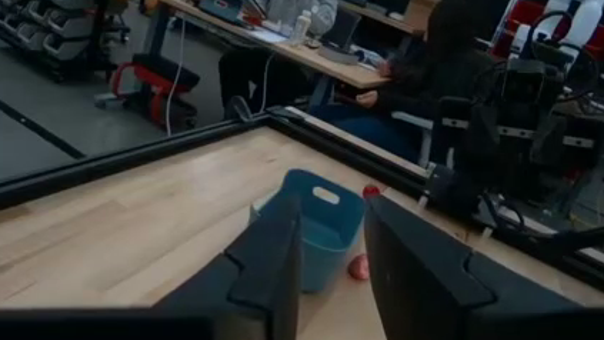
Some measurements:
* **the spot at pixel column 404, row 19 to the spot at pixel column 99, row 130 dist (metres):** 3.5
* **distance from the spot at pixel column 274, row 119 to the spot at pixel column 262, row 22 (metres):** 1.9
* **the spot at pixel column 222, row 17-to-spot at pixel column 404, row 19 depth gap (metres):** 2.6
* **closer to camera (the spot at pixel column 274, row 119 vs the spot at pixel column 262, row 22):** spot at pixel column 274, row 119
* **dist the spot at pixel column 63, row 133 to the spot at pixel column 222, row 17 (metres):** 1.0
